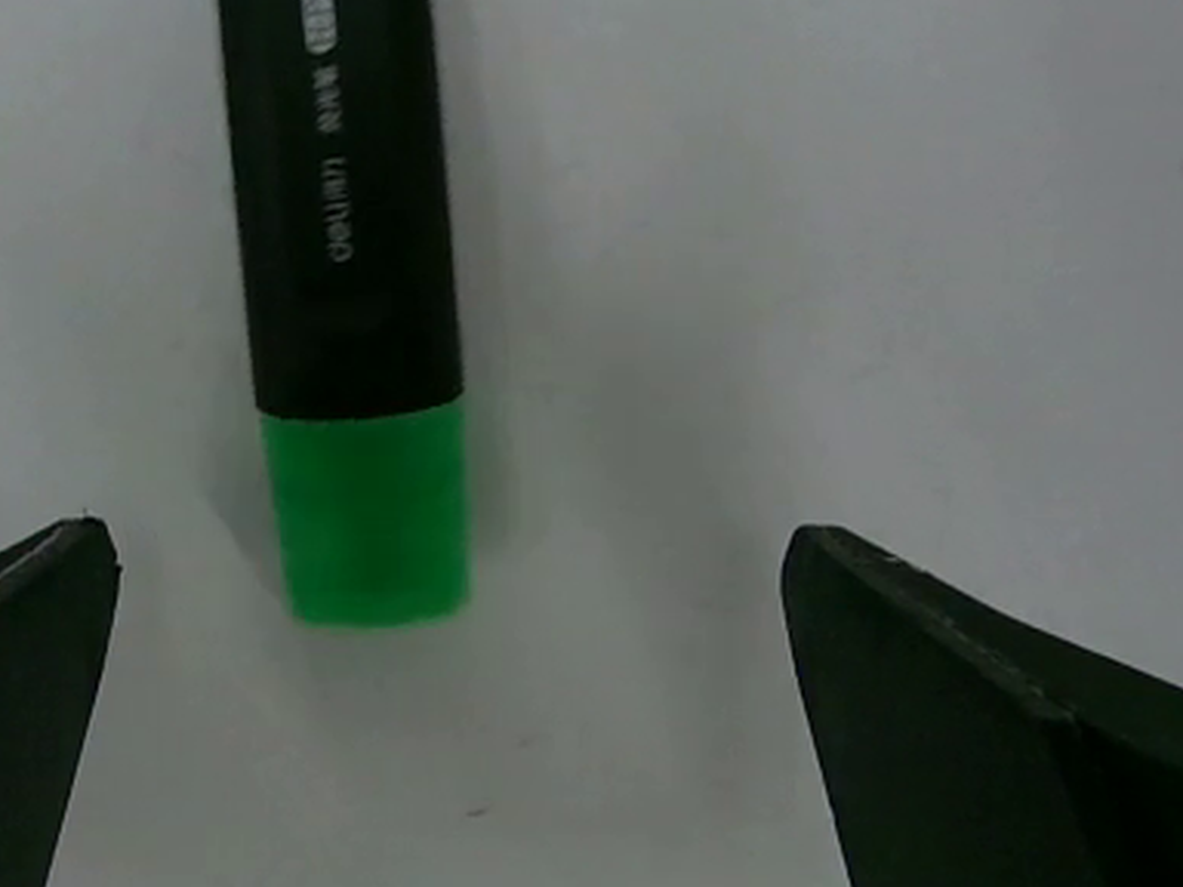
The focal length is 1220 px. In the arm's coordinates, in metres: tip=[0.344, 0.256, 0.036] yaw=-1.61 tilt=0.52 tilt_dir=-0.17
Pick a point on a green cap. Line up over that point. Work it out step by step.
Green cap: pixel (368, 488)
Spot straight below the gripper: (438, 513)
Error right in the image ≈ -0.009 m
Error up in the image ≈ 0.005 m
Image right, in the arm's axes = (cos(yaw), sin(yaw)) = (cos(-1.61), sin(-1.61)) = (-0.039, -0.999)
Image up, in the arm's axes = (-sin(yaw), cos(yaw)) = (0.999, -0.039)
Move = error right · image right + error up · image up = -0.009 · (-0.039, -0.999) + 0.005 · (0.999, -0.039) = (0.005, 0.009) m
New position = tip + move = (0.344, 0.256) + (0.005, 0.009) = (0.349, 0.265) m
Length of the move = √(0.005² + 0.009²) = 0.010 m
Lined up before the move (within 0.02 m)? 0.010 < 0.02, so yes
